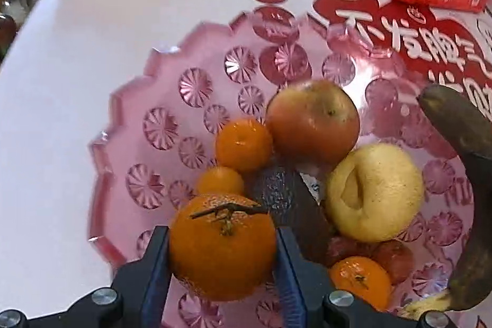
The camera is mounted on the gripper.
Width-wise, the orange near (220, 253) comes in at 3.6 centimeters.
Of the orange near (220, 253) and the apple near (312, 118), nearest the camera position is the orange.
